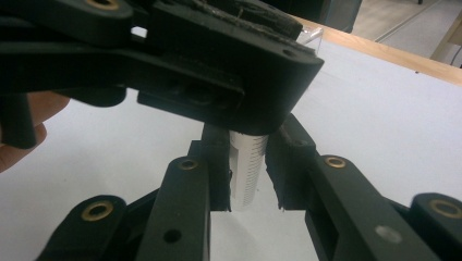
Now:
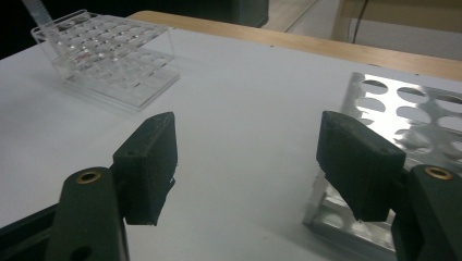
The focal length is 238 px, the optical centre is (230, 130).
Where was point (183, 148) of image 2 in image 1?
hidden
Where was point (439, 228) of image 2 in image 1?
on the gripper
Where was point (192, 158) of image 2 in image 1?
hidden
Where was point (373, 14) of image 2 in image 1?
out of view
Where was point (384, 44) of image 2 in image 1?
out of view
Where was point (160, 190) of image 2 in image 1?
on the gripper
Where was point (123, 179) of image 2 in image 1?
on the gripper
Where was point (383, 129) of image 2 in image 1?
out of view
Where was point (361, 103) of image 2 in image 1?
out of view
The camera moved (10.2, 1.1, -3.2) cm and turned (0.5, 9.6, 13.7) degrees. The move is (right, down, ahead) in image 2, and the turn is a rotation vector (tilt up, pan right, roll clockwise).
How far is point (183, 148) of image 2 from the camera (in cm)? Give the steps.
In image 1: hidden, so can't triangulate
Estimated depth ≈ 23.8 cm
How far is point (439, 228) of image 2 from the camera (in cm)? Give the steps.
In image 1: it moves with the camera, so can't triangulate
Estimated depth ≈ 5.1 cm
